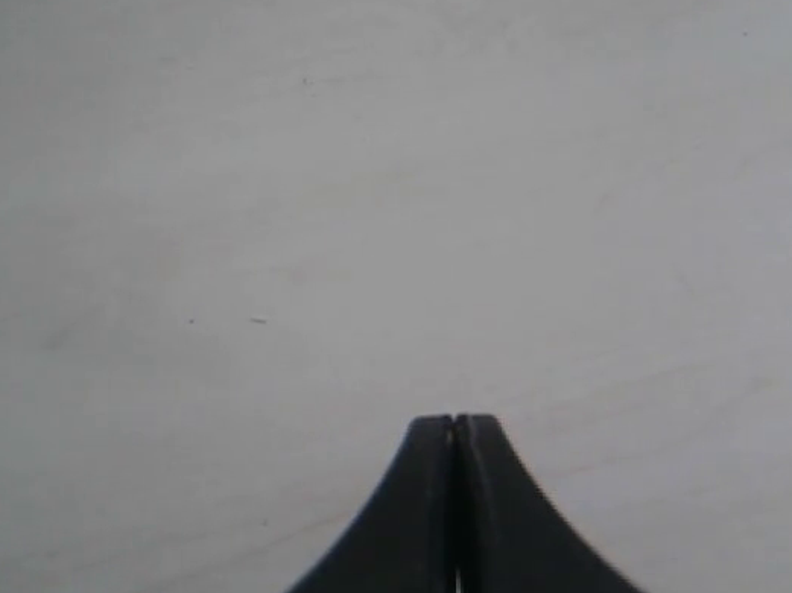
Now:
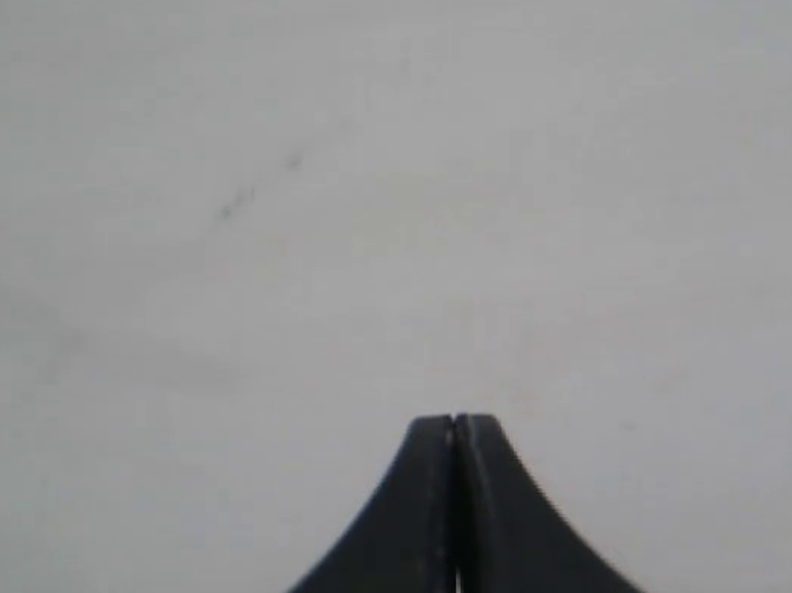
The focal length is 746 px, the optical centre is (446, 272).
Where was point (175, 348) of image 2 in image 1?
out of view
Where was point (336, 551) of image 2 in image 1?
on the gripper
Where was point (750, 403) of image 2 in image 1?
[389, 292]
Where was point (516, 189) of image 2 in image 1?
[130, 81]
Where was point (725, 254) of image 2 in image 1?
[364, 142]
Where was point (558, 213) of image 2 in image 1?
[182, 107]
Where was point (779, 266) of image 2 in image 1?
[416, 151]
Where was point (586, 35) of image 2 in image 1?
out of view
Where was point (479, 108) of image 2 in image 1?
out of view
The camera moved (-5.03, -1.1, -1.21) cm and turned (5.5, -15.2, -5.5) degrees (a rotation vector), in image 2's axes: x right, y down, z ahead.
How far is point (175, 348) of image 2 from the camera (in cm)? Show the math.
Match in image 1: out of view, so can't triangulate
Estimated depth ≈ 25.0 cm
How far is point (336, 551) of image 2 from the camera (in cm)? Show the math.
Match in image 1: it moves with the camera, so can't triangulate
Estimated depth ≈ 7.9 cm
